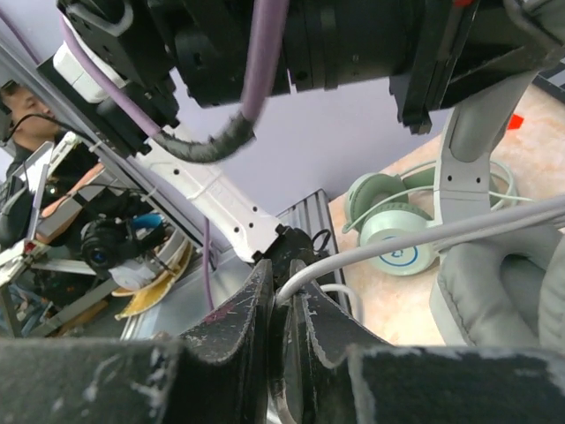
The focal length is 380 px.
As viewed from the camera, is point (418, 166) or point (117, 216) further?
point (117, 216)

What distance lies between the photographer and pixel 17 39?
2.209 feet

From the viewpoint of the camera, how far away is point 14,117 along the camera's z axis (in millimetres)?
741

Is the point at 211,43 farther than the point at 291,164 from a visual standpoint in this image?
No

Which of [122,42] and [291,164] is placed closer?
[122,42]

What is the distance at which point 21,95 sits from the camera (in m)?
0.720

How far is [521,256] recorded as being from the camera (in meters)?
0.204

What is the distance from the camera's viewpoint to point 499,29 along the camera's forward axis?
187mm

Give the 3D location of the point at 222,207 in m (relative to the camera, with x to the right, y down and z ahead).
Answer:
(-0.074, -0.006, 0.482)

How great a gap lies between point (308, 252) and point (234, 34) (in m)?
0.373

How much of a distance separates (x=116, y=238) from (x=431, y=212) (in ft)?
2.248

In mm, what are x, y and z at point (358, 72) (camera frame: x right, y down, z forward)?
(39, -70, 191)

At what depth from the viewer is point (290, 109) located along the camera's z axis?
2.436ft

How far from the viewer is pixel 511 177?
0.503 m

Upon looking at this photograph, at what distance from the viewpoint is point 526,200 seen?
470mm

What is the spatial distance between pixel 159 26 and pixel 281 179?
2.136 feet
